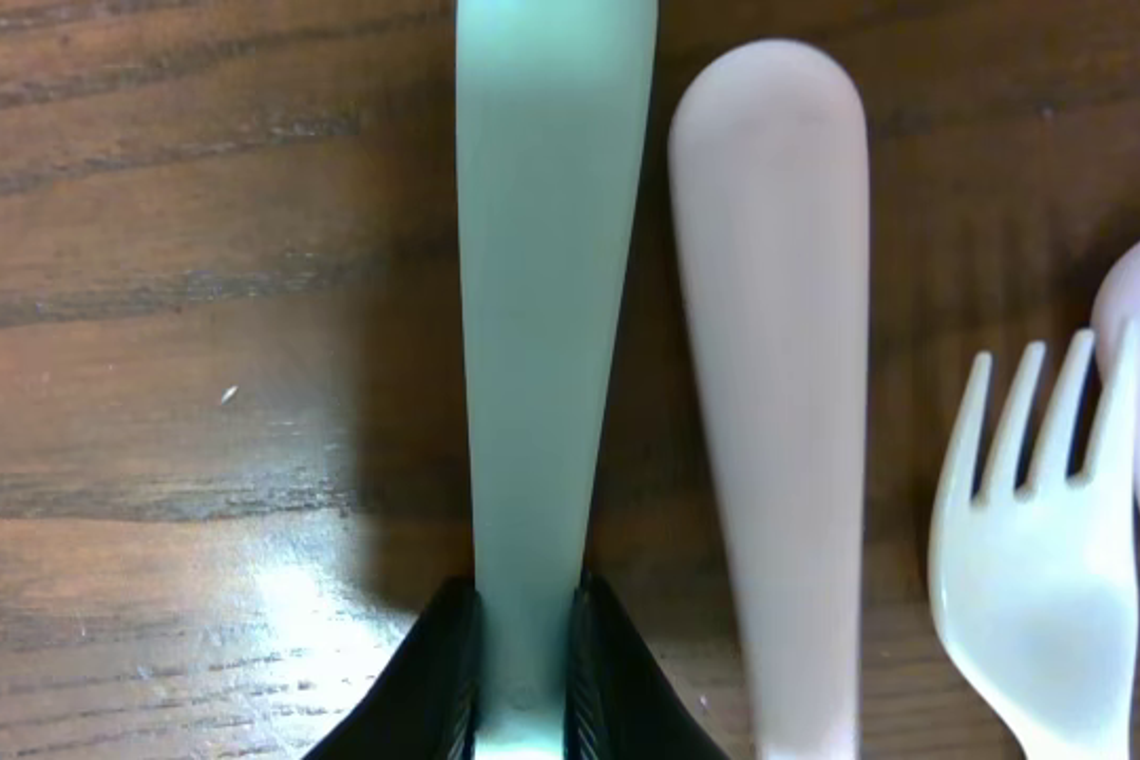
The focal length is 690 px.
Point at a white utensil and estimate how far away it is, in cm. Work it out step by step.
Pixel: (1035, 594)
Endpoints: (929, 545), (1132, 544)
Apparent size = √((1132 - 929)² + (545 - 544)²) = 203 px
Actual size ≈ 2.5 cm
Distance from the camera = focal length × actual size / apparent size = 690 × 2.5 / 203 = 8.5 cm
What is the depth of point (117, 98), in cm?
8.4
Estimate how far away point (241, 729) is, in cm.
10.4
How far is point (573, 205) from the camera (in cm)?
8.5
